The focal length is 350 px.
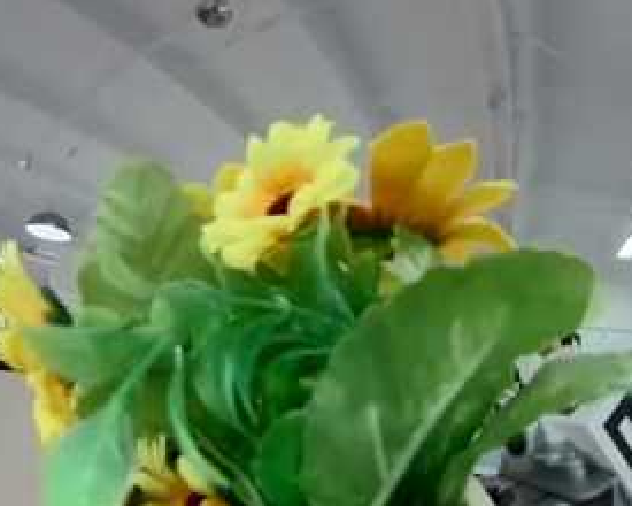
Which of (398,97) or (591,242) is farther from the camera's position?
(591,242)

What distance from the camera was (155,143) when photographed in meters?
3.957

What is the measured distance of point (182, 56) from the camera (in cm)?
299.0

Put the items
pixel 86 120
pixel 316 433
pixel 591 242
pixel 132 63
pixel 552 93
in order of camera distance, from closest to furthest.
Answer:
pixel 316 433, pixel 552 93, pixel 132 63, pixel 86 120, pixel 591 242

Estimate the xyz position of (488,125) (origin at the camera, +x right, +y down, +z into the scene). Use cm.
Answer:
(162.4, -127.4, 326.2)

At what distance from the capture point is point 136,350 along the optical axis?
0.260ft

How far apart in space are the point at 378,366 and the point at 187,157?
4.655 meters

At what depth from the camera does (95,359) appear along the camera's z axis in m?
0.076

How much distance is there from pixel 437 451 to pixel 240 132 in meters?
4.212

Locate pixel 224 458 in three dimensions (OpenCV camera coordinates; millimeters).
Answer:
(-21, 47, 69)

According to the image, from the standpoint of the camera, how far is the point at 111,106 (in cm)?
336.5

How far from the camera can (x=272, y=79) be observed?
3.275 m

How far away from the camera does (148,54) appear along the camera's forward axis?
290.9cm

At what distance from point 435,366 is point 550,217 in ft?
16.932

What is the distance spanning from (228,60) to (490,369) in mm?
3576

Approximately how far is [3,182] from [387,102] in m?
5.031

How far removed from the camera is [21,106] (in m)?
3.045

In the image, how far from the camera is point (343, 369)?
0.074 meters

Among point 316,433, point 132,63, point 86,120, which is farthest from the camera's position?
point 86,120

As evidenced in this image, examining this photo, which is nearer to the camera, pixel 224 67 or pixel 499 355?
pixel 499 355

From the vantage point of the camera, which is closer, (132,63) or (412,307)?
(412,307)

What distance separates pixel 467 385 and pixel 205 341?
2.53 inches

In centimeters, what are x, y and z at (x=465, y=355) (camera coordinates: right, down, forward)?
(3.4, 2.1, 7.3)
